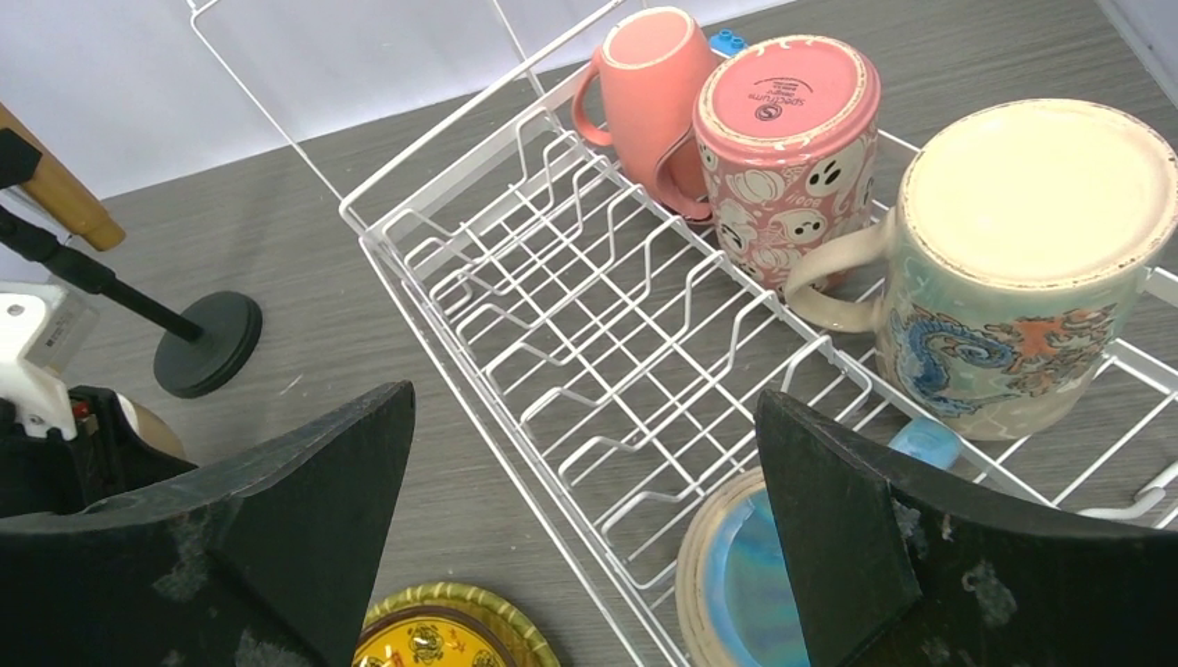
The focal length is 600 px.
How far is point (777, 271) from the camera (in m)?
0.336
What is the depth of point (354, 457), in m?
0.116
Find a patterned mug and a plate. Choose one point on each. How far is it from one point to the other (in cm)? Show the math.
Patterned mug: at (1020, 236), depth ≈ 18.3 cm
Plate: at (734, 594), depth ≈ 18.4 cm
Gap in the image plane ≈ 14.1 cm
Depth gap = 18.4 − 18.3 = 0.1 cm
Distance = √(gap in the image plane² + depth gap²) = √(14.1² + 0.1²) = 14.1 cm
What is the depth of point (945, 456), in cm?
20.8
